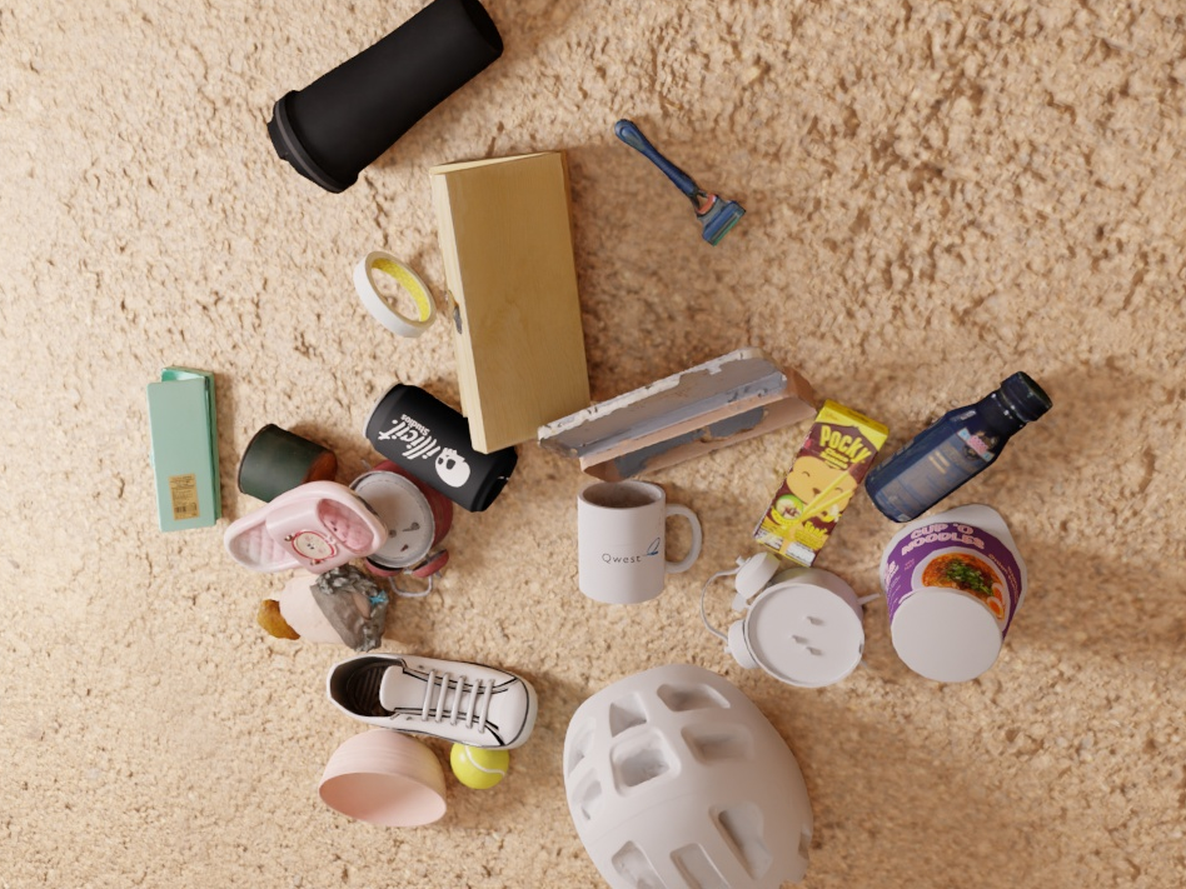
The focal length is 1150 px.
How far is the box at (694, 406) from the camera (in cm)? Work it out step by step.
Opposite edges: (567, 456), (800, 375)
Real span: about 21.9 cm
Span in pixels = sqrt((800 - 567)^2 + (456 - 375)^2) = 247 px
Distance from the camera = focal length * real span / span in pixels = 1150 * 21.9 / 247 = 102.0 cm
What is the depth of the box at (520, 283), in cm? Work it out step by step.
Opposite edges: (497, 158), (531, 440)
Real span: about 26.3 cm
Span in pixels = sqrt((531 - 497)^2 + (440 - 158)^2) = 284 px
Distance from the camera = focal length * real span / span in pixels = 1150 * 26.3 / 284 = 106.5 cm
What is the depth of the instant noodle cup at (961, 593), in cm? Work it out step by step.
Opposite edges: (956, 506), (956, 682)
Real span: about 14.9 cm
Span in pixels = 682 - 506 = 176 px
Distance from the camera = focal length * real span / span in pixels = 1150 * 14.9 / 176 = 97.4 cm
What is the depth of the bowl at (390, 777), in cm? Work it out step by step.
Opposite edges: (318, 787), (446, 787)
Real span: about 14.7 cm
Span in pixels = 446 - 318 = 128 px
Distance from the camera = focal length * real span / span in pixels = 1150 * 14.7 / 128 = 132.1 cm
